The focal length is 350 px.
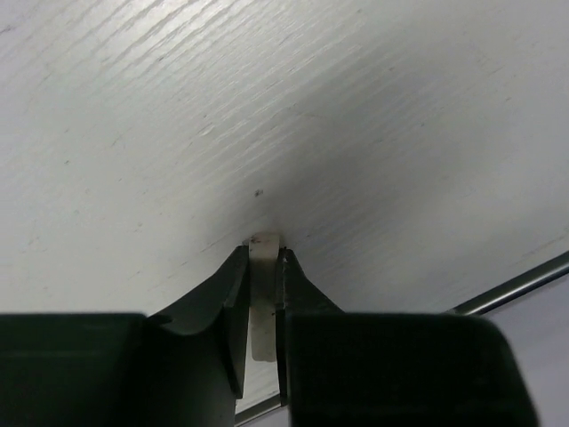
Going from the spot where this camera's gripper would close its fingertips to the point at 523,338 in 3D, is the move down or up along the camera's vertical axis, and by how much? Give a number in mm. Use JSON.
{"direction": "down", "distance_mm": 44}

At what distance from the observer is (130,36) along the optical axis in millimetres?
116

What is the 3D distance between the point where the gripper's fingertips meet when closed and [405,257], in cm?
6.2

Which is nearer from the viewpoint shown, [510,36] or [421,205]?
[510,36]

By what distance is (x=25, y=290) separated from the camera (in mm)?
161

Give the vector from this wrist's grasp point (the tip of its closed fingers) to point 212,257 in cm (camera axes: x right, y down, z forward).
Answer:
(-2.4, 0.1, 0.4)

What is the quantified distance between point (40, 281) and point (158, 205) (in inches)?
2.80

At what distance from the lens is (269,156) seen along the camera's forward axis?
13.4 cm

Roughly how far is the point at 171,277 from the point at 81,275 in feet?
0.134

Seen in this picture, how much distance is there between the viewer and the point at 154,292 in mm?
161

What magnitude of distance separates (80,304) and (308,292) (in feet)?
0.412

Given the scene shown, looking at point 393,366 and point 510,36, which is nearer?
point 393,366

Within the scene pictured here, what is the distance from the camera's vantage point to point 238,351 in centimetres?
9.9

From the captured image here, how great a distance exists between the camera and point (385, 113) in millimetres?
128

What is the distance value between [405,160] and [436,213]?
0.092 feet

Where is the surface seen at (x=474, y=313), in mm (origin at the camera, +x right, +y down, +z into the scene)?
(95, 47, 167)

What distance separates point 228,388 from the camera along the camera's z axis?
8.4 cm

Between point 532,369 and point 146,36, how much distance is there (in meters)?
0.237

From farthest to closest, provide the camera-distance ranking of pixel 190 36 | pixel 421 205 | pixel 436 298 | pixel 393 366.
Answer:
pixel 436 298, pixel 421 205, pixel 190 36, pixel 393 366

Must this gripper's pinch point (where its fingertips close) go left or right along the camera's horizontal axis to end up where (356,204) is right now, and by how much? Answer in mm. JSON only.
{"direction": "right", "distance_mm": 37}

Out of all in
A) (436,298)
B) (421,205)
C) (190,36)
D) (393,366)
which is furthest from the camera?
(436,298)

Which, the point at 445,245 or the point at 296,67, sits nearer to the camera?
the point at 296,67

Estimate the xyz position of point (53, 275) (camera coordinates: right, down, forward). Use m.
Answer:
(-0.102, 0.027, 0.157)

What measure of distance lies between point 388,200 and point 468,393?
119mm

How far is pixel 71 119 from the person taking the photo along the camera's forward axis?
12.8 centimetres

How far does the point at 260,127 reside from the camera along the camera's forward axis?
0.130 meters

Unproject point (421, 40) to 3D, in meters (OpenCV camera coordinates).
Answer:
(0.049, -0.060, 0.117)
